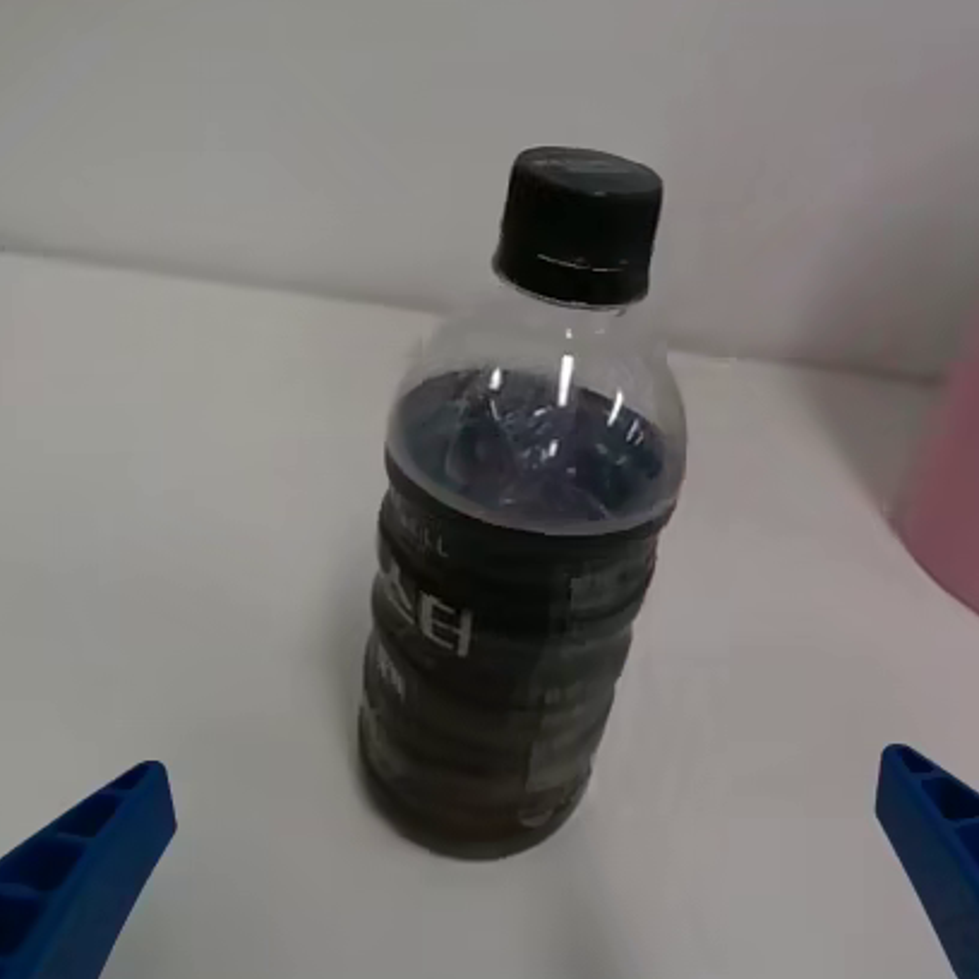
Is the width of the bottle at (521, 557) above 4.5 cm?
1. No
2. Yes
2.
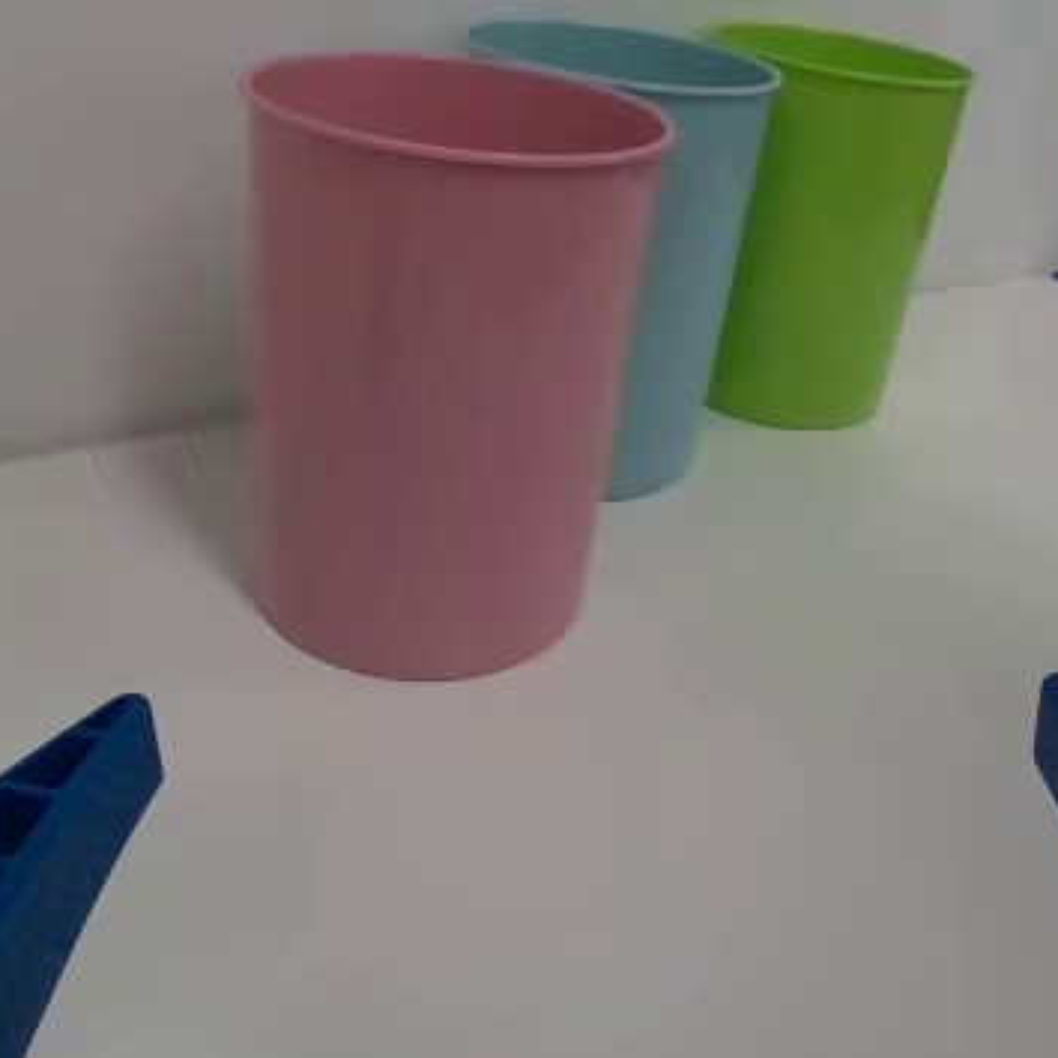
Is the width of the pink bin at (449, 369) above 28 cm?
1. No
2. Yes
1.
